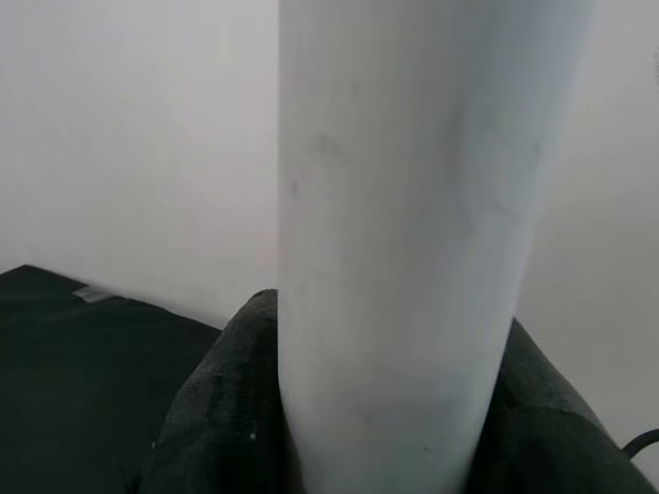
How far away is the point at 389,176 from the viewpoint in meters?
0.061

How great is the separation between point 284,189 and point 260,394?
0.099ft

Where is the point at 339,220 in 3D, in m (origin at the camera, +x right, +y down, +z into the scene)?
(0.002, -0.004, 0.064)

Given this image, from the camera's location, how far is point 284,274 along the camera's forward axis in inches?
2.49

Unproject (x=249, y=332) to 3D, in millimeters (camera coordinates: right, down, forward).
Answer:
(-12, 14, 70)

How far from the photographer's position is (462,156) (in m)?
0.059

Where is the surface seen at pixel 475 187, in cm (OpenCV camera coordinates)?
(2.0, -0.8, 6.0)

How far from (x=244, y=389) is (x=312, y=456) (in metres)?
0.014

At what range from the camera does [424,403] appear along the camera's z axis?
57mm

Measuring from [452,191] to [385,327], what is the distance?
20mm

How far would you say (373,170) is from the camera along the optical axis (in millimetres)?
61

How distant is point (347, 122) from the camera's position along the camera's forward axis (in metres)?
0.061

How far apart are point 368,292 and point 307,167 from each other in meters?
0.020

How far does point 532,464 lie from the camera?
5.5 cm

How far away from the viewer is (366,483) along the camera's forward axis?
0.199 feet

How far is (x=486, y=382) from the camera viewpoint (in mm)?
61

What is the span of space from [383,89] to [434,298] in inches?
1.11
